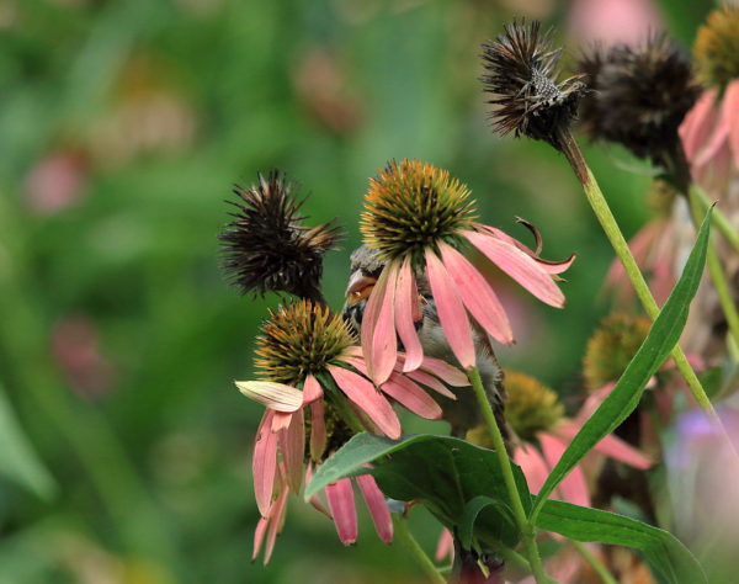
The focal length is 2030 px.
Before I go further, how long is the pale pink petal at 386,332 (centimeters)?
3.5
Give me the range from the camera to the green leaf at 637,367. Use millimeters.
556
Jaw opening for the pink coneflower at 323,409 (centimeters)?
7.2
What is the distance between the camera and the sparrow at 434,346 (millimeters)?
611
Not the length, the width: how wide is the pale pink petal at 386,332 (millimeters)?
10
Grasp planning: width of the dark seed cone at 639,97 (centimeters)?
4.1
